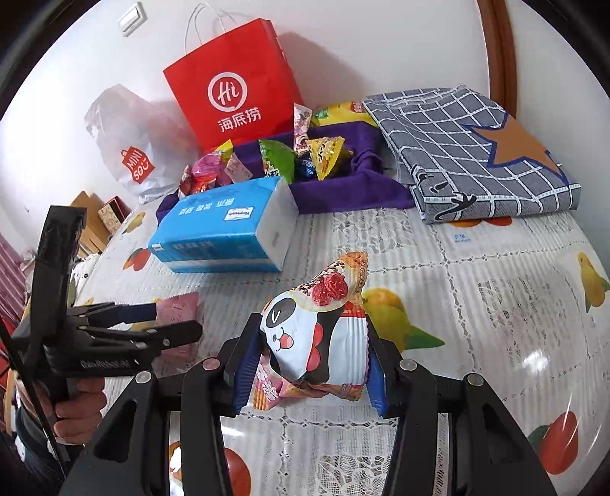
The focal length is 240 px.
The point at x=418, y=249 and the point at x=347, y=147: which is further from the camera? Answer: the point at x=347, y=147
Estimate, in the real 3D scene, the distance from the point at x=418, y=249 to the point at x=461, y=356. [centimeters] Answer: 10.0 centimeters
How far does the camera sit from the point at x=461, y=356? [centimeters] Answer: 12.2 centimeters
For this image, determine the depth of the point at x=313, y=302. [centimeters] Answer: 9.4 centimeters
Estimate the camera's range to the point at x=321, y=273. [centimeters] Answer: 10.5 centimeters
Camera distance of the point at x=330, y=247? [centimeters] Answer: 22.1 centimeters
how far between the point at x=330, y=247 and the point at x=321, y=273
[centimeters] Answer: 11.9 centimeters
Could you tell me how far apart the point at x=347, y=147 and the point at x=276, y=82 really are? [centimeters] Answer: 17.4 centimeters
